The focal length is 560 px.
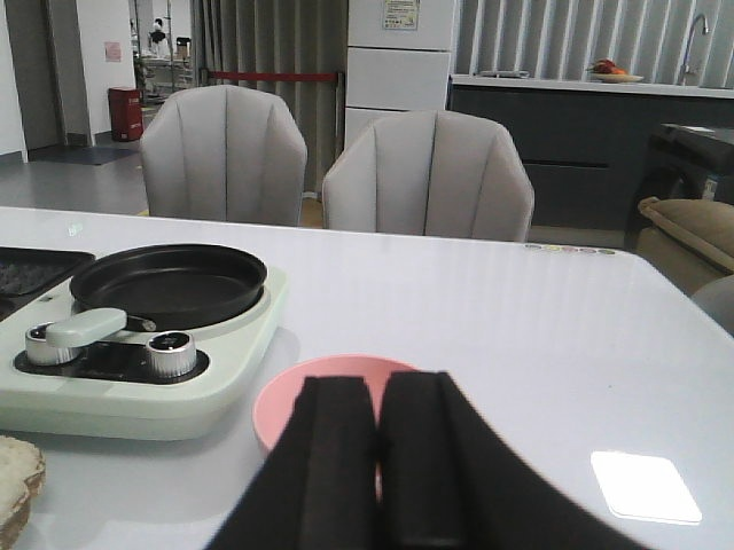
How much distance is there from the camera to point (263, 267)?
0.531m

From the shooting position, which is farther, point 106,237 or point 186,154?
point 186,154

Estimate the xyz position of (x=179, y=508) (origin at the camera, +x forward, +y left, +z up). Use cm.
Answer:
(35.1, 11.4, -15.2)

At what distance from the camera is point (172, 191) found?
1.696 metres

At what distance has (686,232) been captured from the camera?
139.6cm

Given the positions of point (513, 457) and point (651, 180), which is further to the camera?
point (651, 180)

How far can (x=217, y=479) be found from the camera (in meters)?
0.375

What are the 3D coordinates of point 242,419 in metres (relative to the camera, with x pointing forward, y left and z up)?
(0.434, 0.093, -0.121)

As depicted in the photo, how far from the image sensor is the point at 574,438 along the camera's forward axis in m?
0.436

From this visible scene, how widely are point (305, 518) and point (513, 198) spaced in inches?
47.10

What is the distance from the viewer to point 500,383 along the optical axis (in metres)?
0.506

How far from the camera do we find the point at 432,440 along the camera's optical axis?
0.294 feet

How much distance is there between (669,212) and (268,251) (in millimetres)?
1172

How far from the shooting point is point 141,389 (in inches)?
14.44

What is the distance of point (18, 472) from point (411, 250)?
60.5 cm

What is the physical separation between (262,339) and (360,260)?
355mm

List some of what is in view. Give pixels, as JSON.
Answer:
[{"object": "pink bowl", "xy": [288, 401]}]

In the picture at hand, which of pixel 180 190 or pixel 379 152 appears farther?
pixel 180 190
